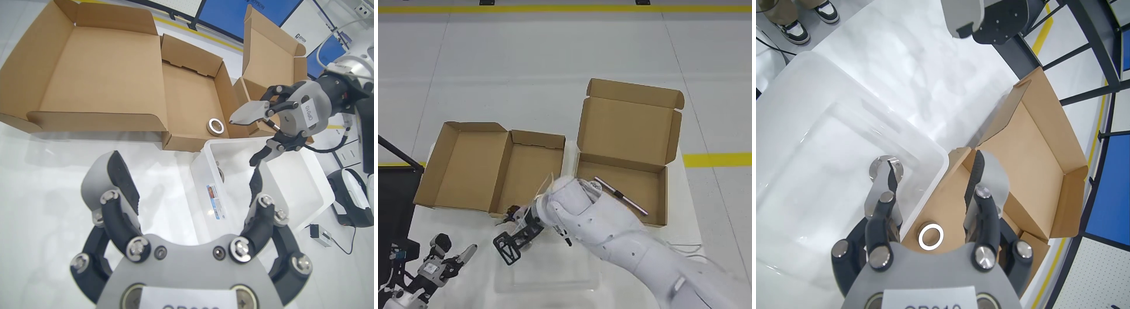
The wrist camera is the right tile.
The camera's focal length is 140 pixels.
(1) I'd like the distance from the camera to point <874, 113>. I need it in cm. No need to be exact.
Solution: I'd estimate 24 cm.
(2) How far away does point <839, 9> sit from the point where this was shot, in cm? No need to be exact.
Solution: Estimated at 79 cm.
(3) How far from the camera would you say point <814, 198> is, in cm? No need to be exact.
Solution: 21 cm from the camera.
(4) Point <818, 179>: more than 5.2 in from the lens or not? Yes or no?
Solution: Yes
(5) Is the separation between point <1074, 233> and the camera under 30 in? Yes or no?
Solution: Yes
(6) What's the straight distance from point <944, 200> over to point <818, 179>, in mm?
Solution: Approximately 220 mm.
